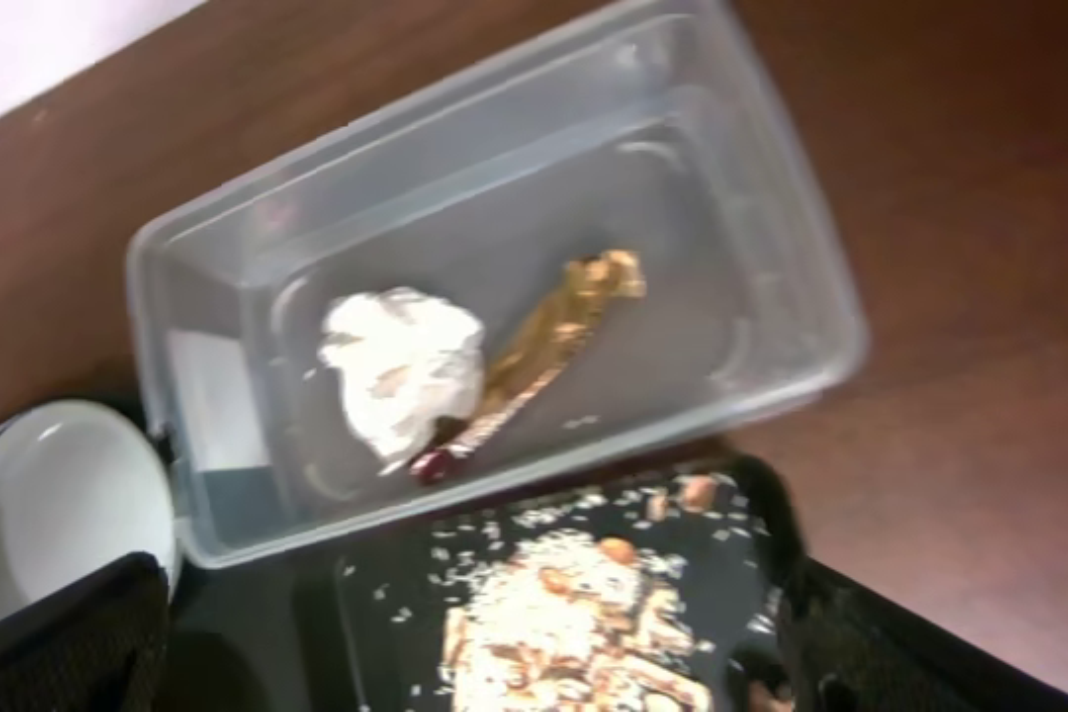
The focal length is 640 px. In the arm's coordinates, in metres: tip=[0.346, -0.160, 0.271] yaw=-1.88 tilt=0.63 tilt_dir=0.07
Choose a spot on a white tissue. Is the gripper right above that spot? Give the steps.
White tissue: at (402, 364)
Where the gripper would land: (599, 490)
Gap right in the picture ≈ -0.100 m
Gap up in the picture ≈ 0.067 m
Picture right, in the arm's axes = (cos(yaw), sin(yaw)) = (cos(-1.88), sin(-1.88)) = (-0.304, -0.953)
Picture up, in the arm's axes = (-sin(yaw), cos(yaw)) = (0.953, -0.304)
Move = gap right * picture right + gap up * picture up = -0.100 * (-0.304, -0.953) + 0.067 * (0.953, -0.304) = (0.094, 0.075) m
Target = tip + move = (0.346, -0.160) + (0.094, 0.075) = (0.440, -0.085) m
Distance to move = sqrt(0.094^2 + 0.075^2) = 0.120 m
Lined up (within 0.02 m)? 0.120 >= 0.02, so no
